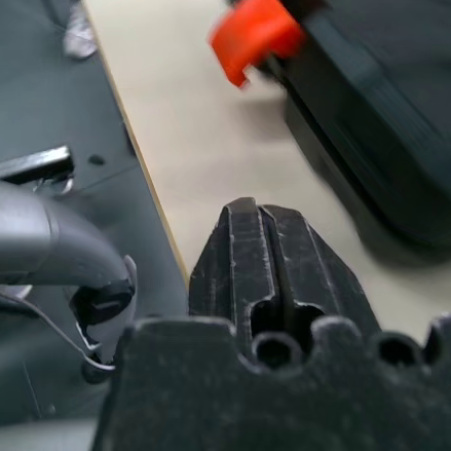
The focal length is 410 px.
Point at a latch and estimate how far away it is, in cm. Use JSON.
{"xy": [255, 30], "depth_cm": 17.3}
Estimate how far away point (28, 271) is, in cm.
43.4
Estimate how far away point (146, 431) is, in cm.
4.8
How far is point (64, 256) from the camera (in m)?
0.463
